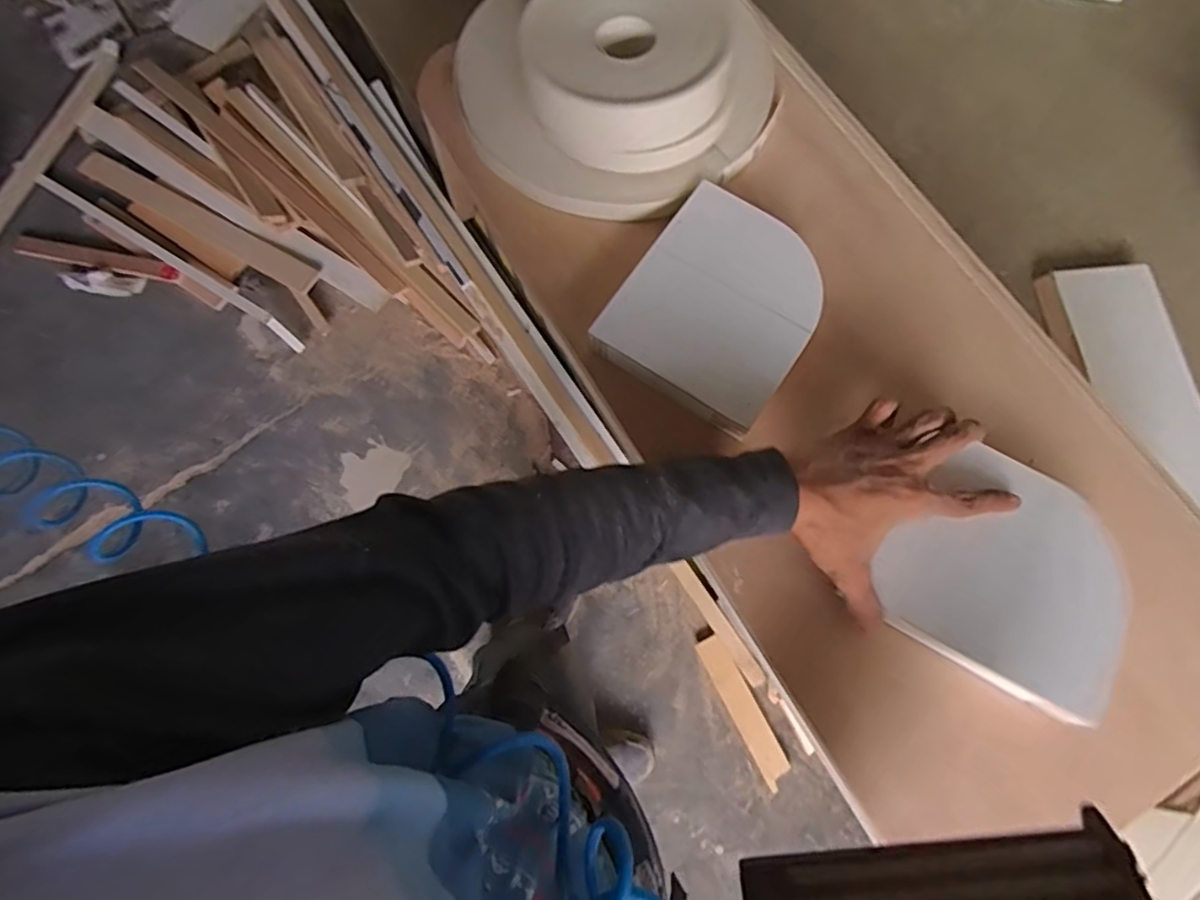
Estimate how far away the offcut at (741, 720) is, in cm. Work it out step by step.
Edges: (705, 636), (780, 779)
Real size ≈ 34.1 cm
Apparent size = sqrt((780 - 705)^2 + (779 - 636)^2) = 161 px
Focal length ≈ 640 px
Distance from the camera = focal length * real size / apparent size = 640 * 34.1 / 161 = 135.6 cm
